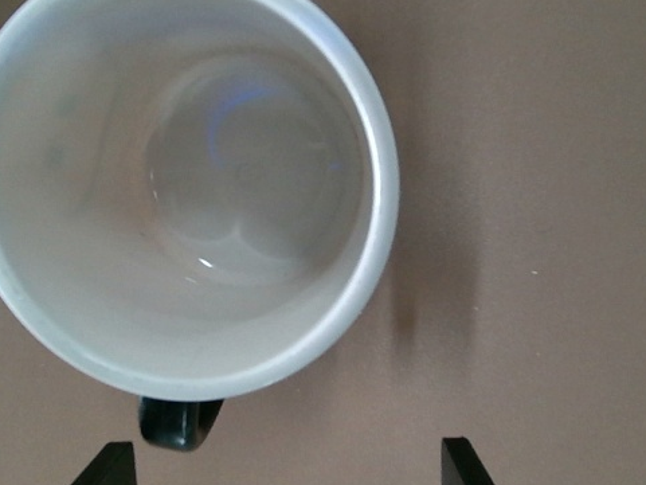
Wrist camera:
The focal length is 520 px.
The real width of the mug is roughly 9.9 cm.
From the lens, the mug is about 19.1 cm away.
